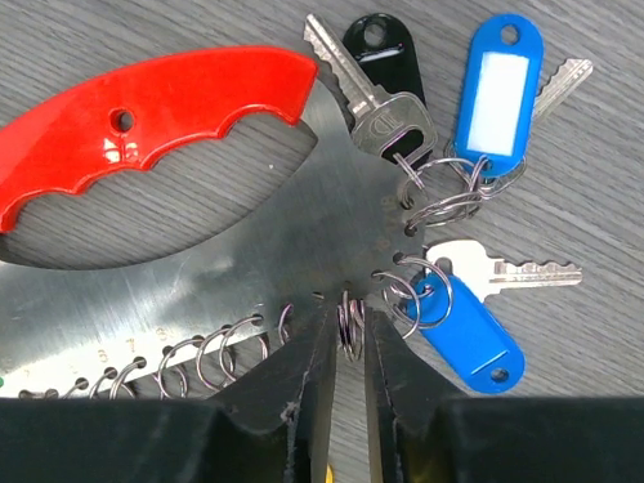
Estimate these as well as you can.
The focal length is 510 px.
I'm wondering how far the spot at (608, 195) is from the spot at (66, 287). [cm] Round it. 18
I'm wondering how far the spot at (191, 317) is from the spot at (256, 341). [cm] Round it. 2
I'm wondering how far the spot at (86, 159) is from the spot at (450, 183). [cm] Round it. 11
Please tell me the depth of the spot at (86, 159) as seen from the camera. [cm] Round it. 15
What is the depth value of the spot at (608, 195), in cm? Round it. 16
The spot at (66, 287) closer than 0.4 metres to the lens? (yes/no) Yes.
